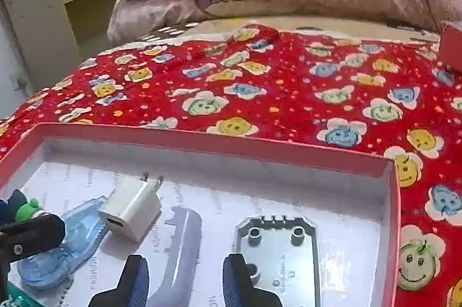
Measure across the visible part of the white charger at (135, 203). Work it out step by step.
Actual span ≈ 3.0 cm
Endpoints: (114, 189), (155, 217)
Span in pixels = √((155 − 114)² + (217 − 189)²) = 50 px
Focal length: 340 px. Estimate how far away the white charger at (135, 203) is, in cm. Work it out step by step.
Distance = focal length × actual span / span in pixels = 340 × 3.0 / 50 = 20.4 cm
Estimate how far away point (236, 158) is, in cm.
20.7
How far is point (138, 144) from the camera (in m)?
0.239
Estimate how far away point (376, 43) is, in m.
0.382
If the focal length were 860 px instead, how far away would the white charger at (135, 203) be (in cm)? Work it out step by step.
Distance = focal length × actual span / span in pixels = 860 × 3.0 / 50 = 51.6 cm
